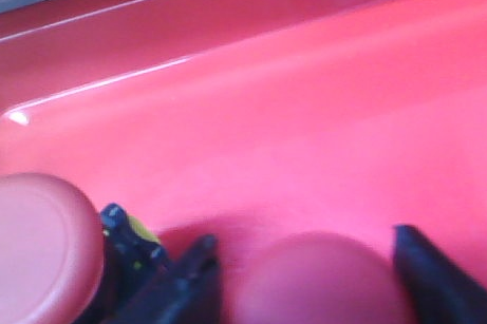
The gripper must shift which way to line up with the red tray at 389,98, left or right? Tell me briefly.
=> Right for the red tray at 389,98.
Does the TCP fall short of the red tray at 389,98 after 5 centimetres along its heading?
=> Yes.
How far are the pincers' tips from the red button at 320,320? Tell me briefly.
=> About 2.6 centimetres straight-line.
